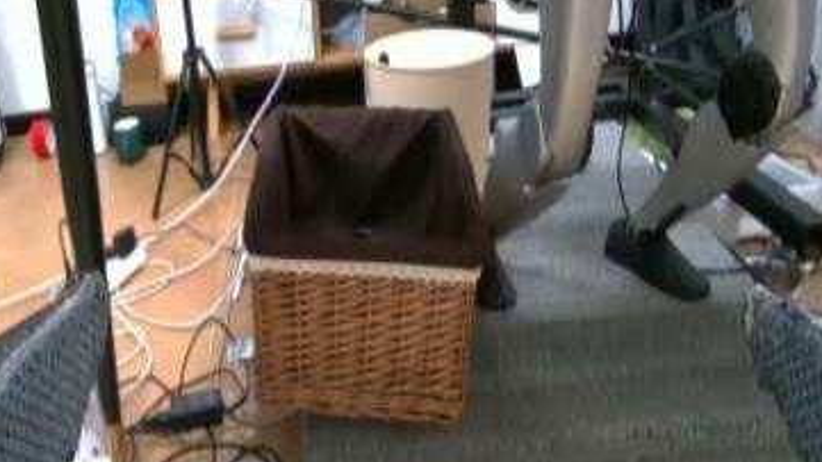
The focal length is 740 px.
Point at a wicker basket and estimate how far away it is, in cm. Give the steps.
Location: (365, 342)
Opposite edges: (259, 331), (470, 348)
Size in the image = sqrt((470 - 259)^2 + (348 - 331)^2) = 212 px
Actual size: about 28.7 cm
Distance from the camera = focal length * actual size / size in the image = 740 * 28.7 / 212 = 100.2 cm
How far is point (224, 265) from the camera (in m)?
1.742
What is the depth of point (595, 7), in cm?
96.9
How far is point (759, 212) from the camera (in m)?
1.422
